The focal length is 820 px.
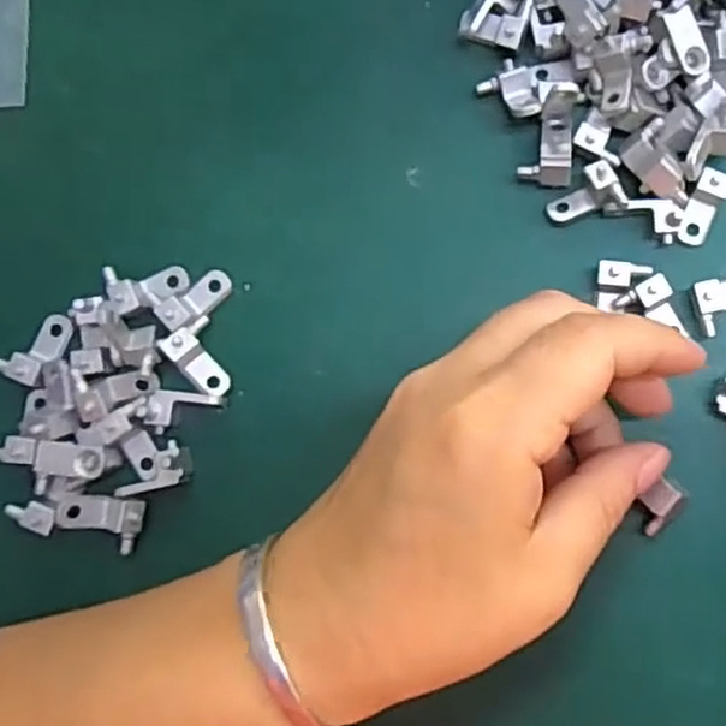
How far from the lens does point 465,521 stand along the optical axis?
186 mm

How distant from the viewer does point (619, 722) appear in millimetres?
248

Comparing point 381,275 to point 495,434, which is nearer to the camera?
point 495,434

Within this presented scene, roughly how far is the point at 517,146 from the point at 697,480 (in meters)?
0.123

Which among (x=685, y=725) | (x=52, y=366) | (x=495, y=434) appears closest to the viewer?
(x=495, y=434)

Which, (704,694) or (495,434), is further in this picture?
(704,694)

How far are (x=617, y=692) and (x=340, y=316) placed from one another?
5.70 inches

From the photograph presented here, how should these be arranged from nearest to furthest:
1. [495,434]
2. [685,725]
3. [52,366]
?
[495,434]
[685,725]
[52,366]

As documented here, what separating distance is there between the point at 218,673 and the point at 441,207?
0.152 meters

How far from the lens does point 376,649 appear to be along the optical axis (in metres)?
0.192

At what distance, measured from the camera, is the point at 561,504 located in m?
0.211

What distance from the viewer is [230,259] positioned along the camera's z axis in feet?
0.912

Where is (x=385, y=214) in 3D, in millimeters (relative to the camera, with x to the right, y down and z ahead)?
(9, -50, 269)

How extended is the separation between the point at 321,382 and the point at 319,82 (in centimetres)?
10.1

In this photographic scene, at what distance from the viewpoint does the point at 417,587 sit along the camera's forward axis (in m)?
0.188

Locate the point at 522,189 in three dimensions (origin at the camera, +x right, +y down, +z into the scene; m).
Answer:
(0.053, -0.058, 0.263)

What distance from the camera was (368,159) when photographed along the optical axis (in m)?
0.271

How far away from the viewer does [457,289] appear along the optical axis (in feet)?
0.874

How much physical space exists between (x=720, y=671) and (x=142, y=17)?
286 mm

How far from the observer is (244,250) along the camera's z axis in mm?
277

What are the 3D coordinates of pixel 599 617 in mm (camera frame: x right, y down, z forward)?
(74, 77, 249)

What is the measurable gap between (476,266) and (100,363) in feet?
0.407

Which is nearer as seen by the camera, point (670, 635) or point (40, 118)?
point (670, 635)
